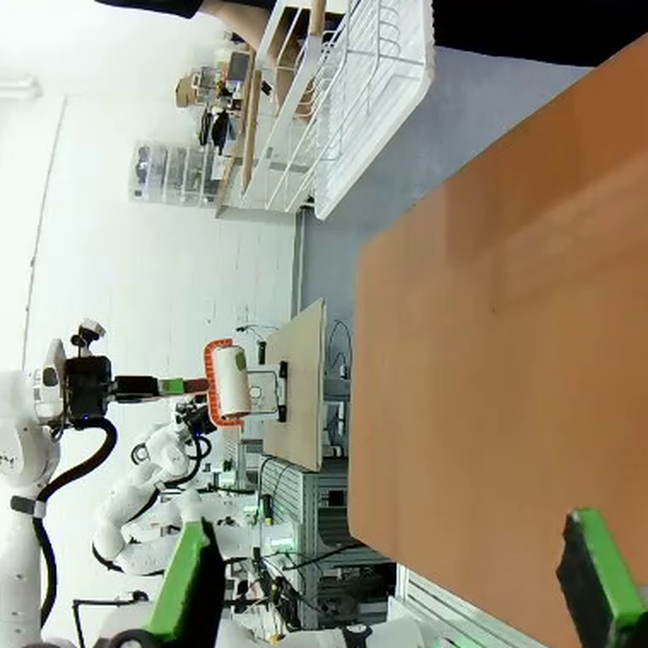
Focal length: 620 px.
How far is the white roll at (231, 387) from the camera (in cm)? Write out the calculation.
Physical size ≈ 10.5 cm
Edges: (228, 348), (234, 418)
Size in the image = √((234 - 228)² + (418 - 348)²) = 70 px
Distance from the camera = focal length × physical size / size in the image = 620 × 10.5 / 70 = 93.0 cm
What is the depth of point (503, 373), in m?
0.748
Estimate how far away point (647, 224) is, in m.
0.521
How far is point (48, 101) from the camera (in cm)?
302.1
